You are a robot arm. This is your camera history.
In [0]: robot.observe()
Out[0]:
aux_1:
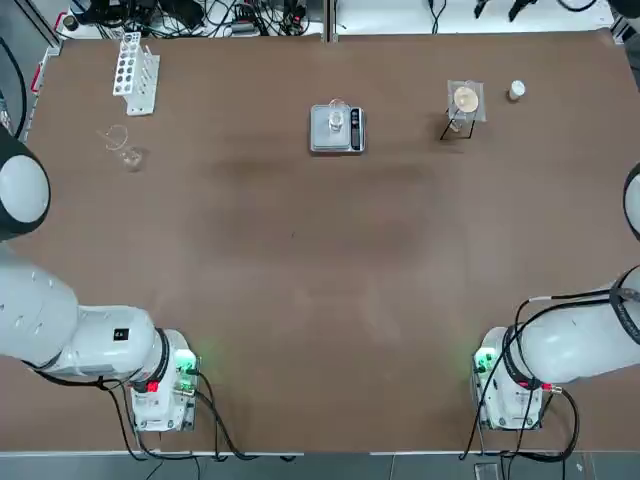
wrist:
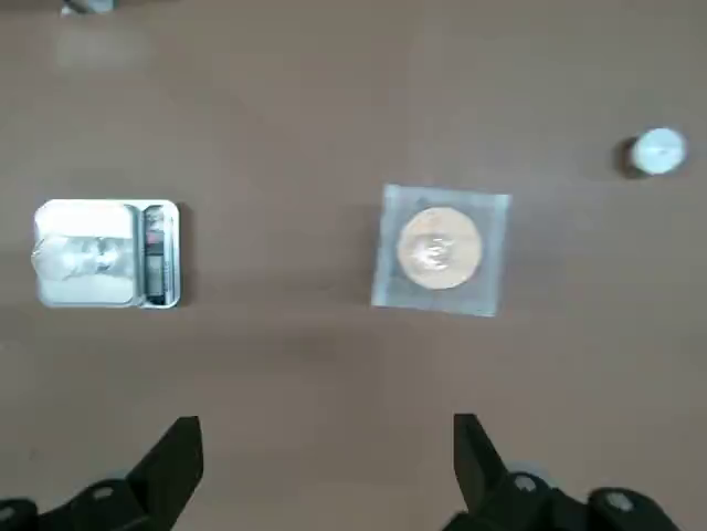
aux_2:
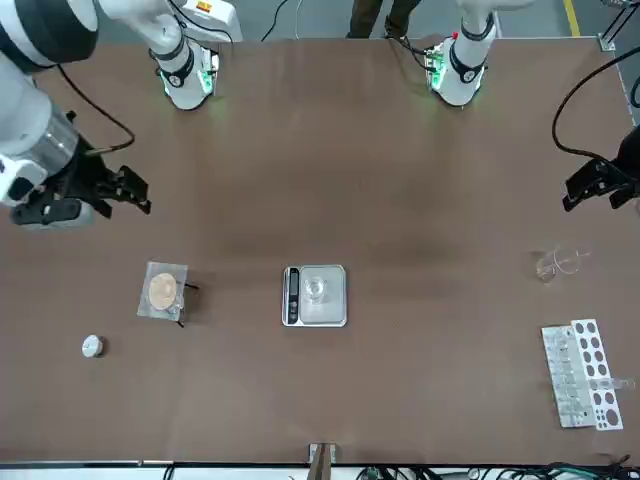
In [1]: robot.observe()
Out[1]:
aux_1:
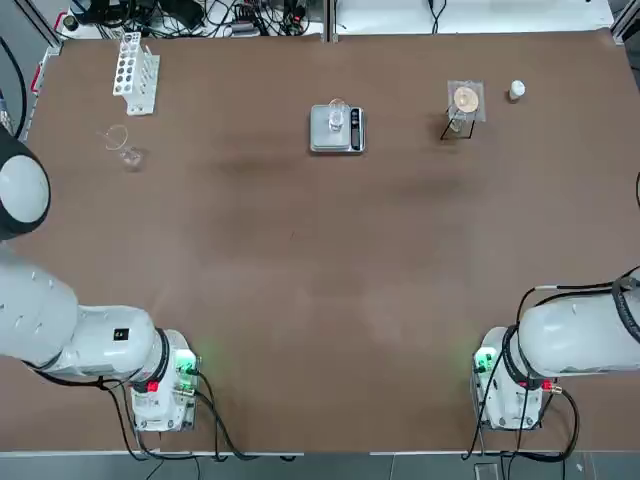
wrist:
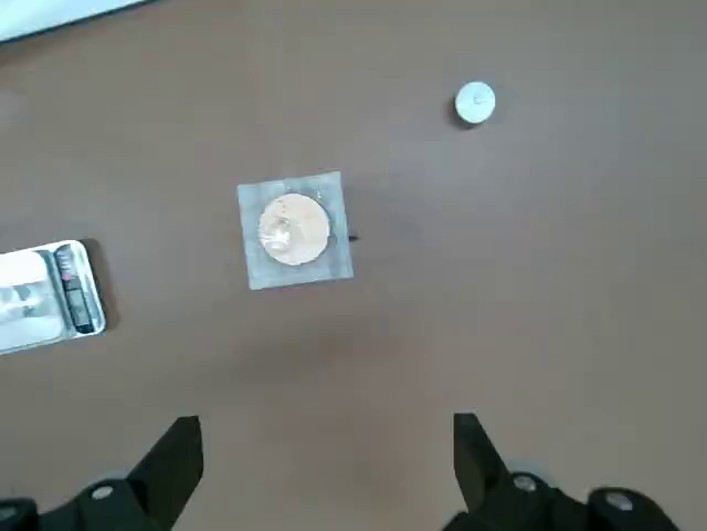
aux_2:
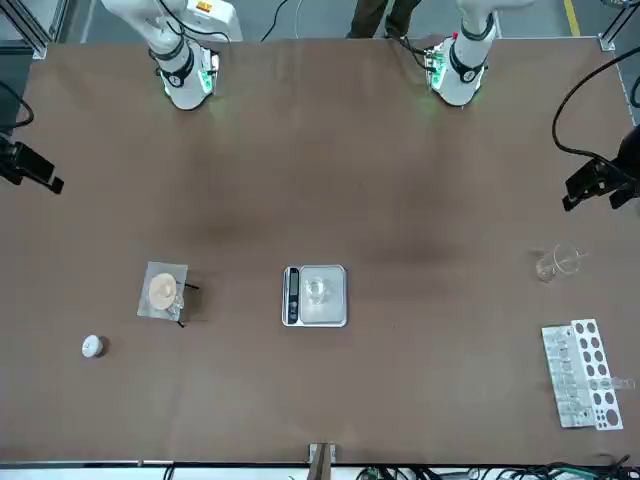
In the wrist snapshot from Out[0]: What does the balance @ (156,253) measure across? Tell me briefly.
About 14.7cm across.
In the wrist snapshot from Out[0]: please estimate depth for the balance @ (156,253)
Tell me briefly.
Roughly 58.3cm.
